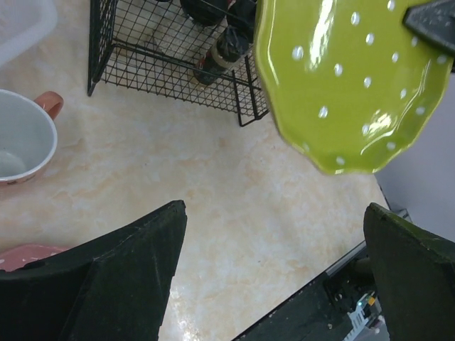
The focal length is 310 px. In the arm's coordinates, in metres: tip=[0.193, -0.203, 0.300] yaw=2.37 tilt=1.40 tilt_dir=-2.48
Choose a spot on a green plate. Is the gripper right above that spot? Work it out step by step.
Green plate: pixel (355, 77)
Going straight down, the gripper lands at: (116, 279)
Gap right in the image ≈ 0.070 m
Gap up in the image ≈ 0.118 m
Image right, in the arm's axes = (cos(yaw), sin(yaw)) = (cos(2.37), sin(2.37)) = (-0.717, 0.697)
Image up, in the arm's axes = (-sin(yaw), cos(yaw)) = (-0.697, -0.717)
Move = gap right × image right + gap up × image up = 0.070 × (-0.717, 0.697) + 0.118 × (-0.697, -0.717) = (-0.132, -0.036) m
Goal = tip + move = (0.193, -0.203) + (-0.132, -0.036) = (0.061, -0.239) m
Distance to move = √((-0.132)² + (-0.036)²) = 0.137 m
Lined up (within 0.02 m)? 0.137 ≥ 0.02, so no
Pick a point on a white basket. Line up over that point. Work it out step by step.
White basket: pixel (8, 24)
Going straight down, the gripper lands at: (116, 279)
Gap right in the image ≈ -0.173 m
Gap up in the image ≈ 0.228 m
Image right, in the arm's axes = (cos(yaw), sin(yaw)) = (cos(2.37), sin(2.37)) = (-0.717, 0.697)
Image up, in the arm's axes = (-sin(yaw), cos(yaw)) = (-0.697, -0.717)
Move = gap right × image right + gap up × image up = -0.173 × (-0.717, 0.697) + 0.228 × (-0.697, -0.717) = (-0.035, -0.284) m
Goal = tip + move = (0.193, -0.203) + (-0.035, -0.284) = (0.158, -0.487) m
Distance to move = √((-0.035)² + (-0.284)²) = 0.286 m
Lined up before the move (within 0.02 m)? 0.286 ≥ 0.02, so no
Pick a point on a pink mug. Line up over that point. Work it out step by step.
Pink mug: pixel (10, 127)
Going straight down, the gripper lands at: (116, 279)
Gap right in the image ≈ -0.137 m
Gap up in the image ≈ 0.119 m
Image right, in the arm's axes = (cos(yaw), sin(yaw)) = (cos(2.37), sin(2.37)) = (-0.717, 0.697)
Image up, in the arm's axes = (-sin(yaw), cos(yaw)) = (-0.697, -0.717)
Move = gap right × image right + gap up × image up = -0.137 × (-0.717, 0.697) + 0.119 × (-0.697, -0.717) = (0.015, -0.181) m
Goal = tip + move = (0.193, -0.203) + (0.015, -0.181) = (0.208, -0.384) m
Distance to move = √(0.015² + (-0.181)²) = 0.182 m
Lined up before the move (within 0.02 m)? 0.182 ≥ 0.02, so no
